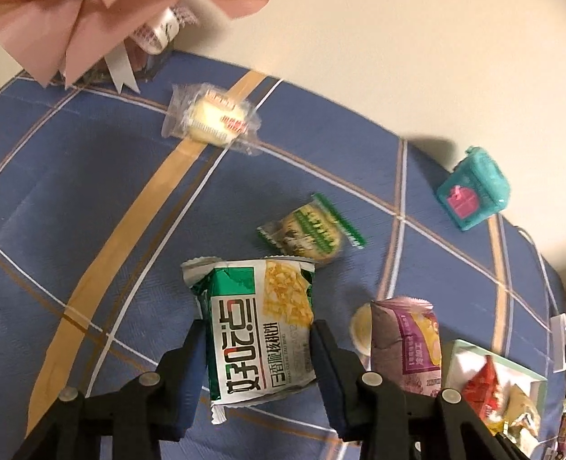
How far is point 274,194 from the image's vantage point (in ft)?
0.84

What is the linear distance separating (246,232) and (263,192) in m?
0.04

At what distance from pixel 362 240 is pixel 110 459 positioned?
10.67 inches

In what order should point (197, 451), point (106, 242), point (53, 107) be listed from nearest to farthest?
point (197, 451) → point (106, 242) → point (53, 107)

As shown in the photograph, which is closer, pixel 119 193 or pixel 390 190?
pixel 119 193

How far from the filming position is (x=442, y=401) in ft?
0.20

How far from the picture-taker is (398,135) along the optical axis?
375 millimetres

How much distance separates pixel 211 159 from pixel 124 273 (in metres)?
0.13

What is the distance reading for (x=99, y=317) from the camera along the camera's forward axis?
0.16 metres

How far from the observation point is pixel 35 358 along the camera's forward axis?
0.13 m

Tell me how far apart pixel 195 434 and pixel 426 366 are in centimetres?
15.6

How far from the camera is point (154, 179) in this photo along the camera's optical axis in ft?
0.75

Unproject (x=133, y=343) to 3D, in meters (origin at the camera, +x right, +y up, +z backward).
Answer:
(-0.104, -0.079, -0.163)

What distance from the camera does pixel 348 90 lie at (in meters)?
0.35

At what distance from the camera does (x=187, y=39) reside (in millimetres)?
331

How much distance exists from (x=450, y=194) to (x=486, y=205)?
0.177 ft

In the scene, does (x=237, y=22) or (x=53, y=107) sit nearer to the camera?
(x=53, y=107)

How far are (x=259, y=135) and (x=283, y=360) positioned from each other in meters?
0.24

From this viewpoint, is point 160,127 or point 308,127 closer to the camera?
point 160,127

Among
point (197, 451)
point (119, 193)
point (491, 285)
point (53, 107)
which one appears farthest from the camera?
point (491, 285)

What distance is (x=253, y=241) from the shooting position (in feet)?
0.75

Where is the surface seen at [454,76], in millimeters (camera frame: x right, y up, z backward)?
(229, 206, -273)

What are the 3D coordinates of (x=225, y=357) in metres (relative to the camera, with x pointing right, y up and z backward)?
(-0.023, -0.052, -0.102)
